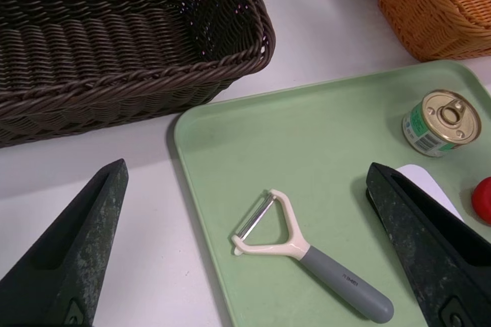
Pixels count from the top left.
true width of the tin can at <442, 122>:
3 in
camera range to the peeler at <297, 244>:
11 in
